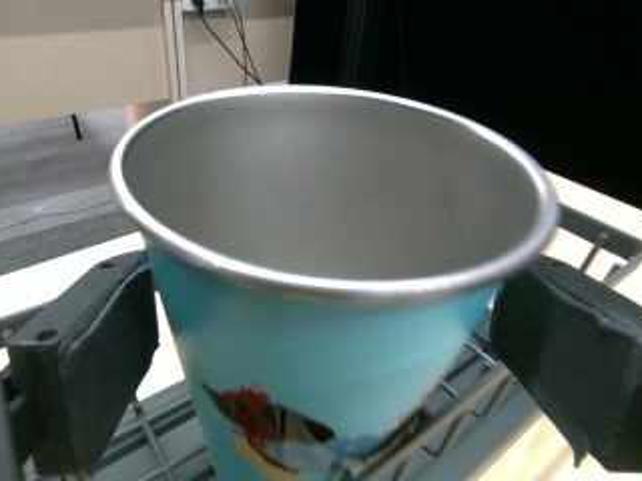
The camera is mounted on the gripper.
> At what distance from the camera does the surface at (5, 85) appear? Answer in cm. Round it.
Around 118cm.
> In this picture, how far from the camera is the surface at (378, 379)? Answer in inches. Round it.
Around 3in.
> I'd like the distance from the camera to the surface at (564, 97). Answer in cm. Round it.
Around 88cm.
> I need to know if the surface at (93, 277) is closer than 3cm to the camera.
No.
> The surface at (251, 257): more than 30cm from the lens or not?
No.
